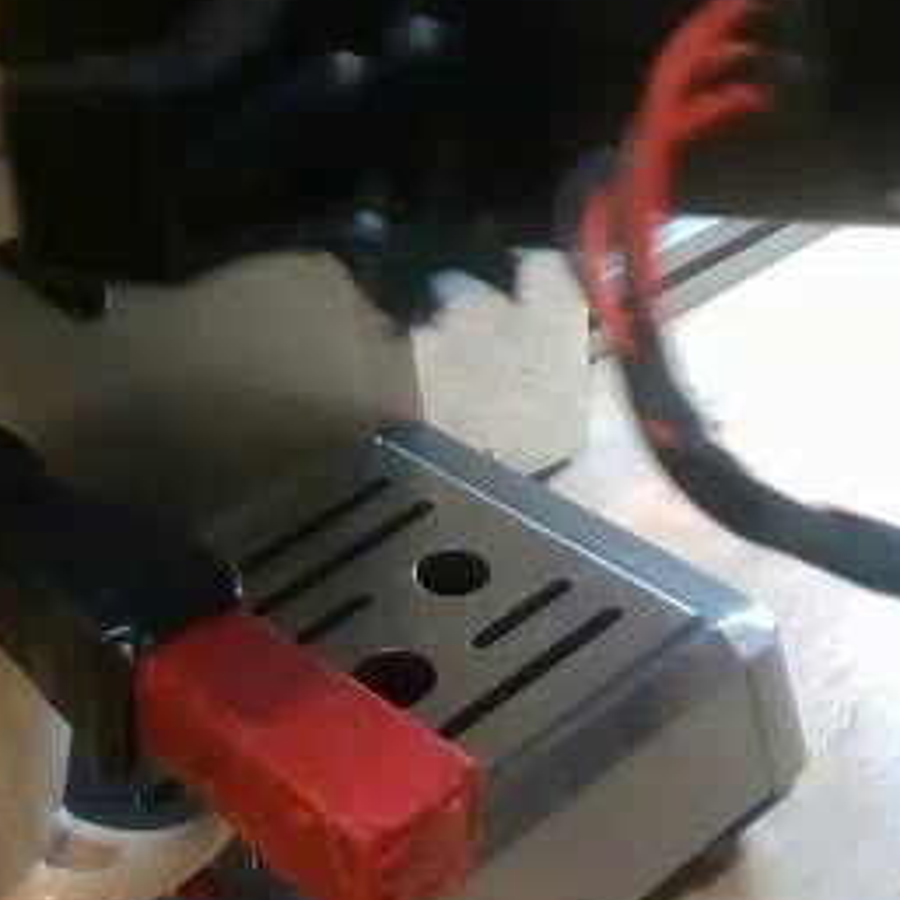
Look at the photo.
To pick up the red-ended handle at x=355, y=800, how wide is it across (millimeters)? 24 mm.
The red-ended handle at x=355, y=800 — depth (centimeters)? 25.8 cm.
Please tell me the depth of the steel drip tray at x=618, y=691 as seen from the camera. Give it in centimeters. 47.1 cm.
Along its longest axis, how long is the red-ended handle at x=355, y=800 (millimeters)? 48 mm.
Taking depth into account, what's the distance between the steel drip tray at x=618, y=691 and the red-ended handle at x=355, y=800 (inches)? 8.9 in.
